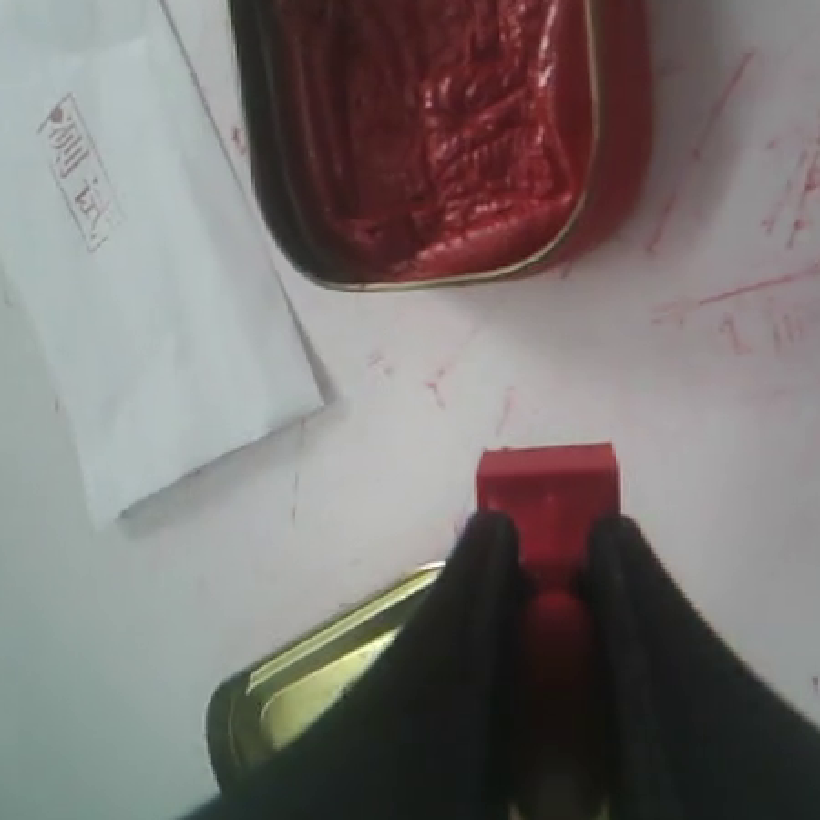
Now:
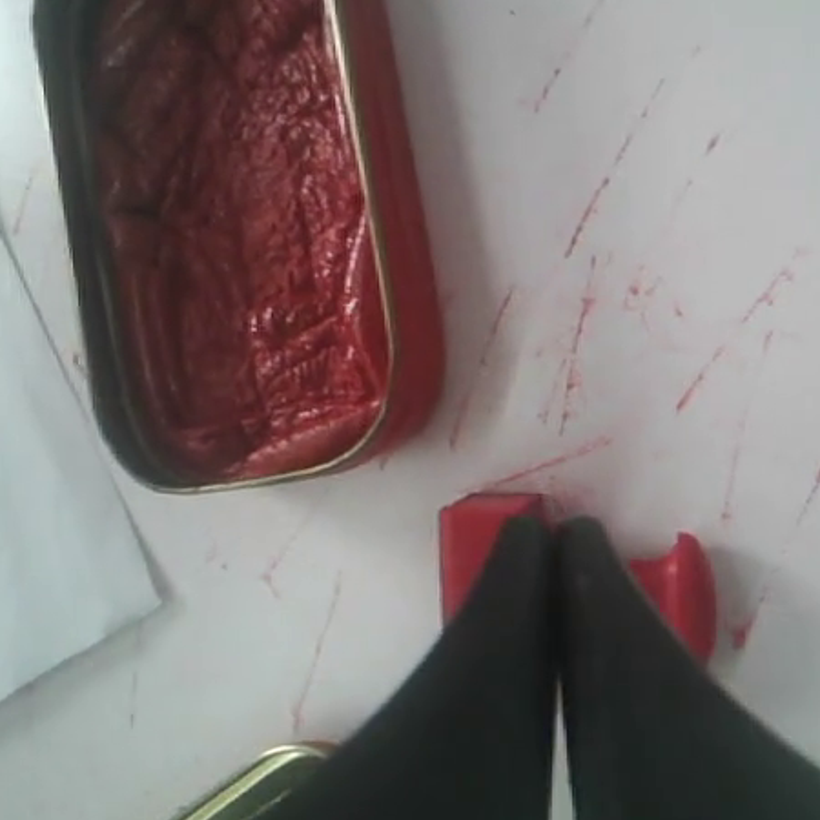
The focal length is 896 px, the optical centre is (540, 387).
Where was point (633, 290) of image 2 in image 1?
out of view
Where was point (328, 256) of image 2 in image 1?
[520, 11]
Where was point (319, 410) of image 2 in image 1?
[499, 205]
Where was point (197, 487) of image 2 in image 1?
[363, 284]
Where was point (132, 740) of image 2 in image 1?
[294, 536]
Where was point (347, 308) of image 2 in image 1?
[540, 79]
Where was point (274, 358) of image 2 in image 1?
[450, 139]
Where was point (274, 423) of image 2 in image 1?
[447, 217]
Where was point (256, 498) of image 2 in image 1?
[423, 301]
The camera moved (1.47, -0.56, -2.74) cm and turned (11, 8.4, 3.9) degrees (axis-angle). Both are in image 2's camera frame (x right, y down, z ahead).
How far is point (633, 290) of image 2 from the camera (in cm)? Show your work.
Match in image 1: out of view, so can't triangulate
Depth by eye ≈ 18.5 cm
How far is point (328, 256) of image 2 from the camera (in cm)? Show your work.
Match in image 1: (520, 11)
Lens distortion: small
Corrected for the turn = (520, 11) rotated by (-11, -8.4, -3.9) degrees = (373, 203)
Parallax in y = 203 − 256 = -53 px
Pixels from centre = 203 − 387 = -184 px
Depth = (focal length × move down − pixels from centre × move ahead) / parallax = (896 × (-0.56) − (-184) × (-2.74)) / (-53) = (-501.76 − 504.16) / (-53) = -1005.92 / (-53) = 19.0 cm
